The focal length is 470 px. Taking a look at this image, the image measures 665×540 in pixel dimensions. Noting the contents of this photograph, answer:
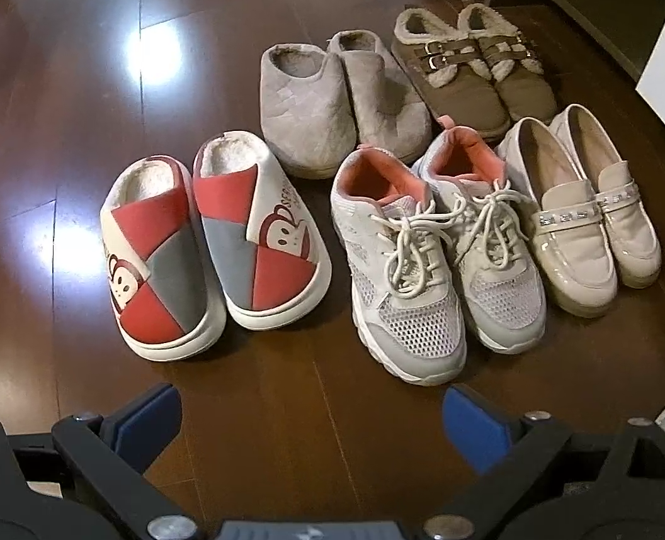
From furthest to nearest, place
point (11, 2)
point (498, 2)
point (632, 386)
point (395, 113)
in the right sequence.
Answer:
point (11, 2) > point (498, 2) > point (395, 113) > point (632, 386)

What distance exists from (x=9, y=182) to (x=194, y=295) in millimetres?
439

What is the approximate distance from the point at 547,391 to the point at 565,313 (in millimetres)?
91

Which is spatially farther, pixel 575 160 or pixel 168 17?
pixel 168 17

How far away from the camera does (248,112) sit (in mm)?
625

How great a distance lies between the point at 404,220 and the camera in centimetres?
40.7

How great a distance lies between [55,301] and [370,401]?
1.258 feet

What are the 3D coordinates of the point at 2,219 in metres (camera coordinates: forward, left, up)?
(0.562, 0.481, 0.077)

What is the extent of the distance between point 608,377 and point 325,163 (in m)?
0.39

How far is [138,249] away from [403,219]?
247mm

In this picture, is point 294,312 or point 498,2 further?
point 498,2

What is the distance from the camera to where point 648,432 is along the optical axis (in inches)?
3.18

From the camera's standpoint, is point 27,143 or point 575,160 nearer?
point 575,160

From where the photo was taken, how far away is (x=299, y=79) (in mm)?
592

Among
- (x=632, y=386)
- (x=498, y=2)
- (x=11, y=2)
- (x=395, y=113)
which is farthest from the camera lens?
(x=11, y=2)

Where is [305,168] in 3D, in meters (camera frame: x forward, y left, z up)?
(0.531, 0.031, 0.117)

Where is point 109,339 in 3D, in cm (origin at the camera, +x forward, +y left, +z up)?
(47.1, 24.3, -7.6)

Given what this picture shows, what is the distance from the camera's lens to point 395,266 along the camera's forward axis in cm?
42.2

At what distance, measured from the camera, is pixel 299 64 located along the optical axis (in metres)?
0.65

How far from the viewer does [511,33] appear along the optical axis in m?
0.58

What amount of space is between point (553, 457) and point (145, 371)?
0.45 meters

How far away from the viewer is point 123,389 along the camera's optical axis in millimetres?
444

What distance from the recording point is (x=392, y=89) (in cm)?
58.3
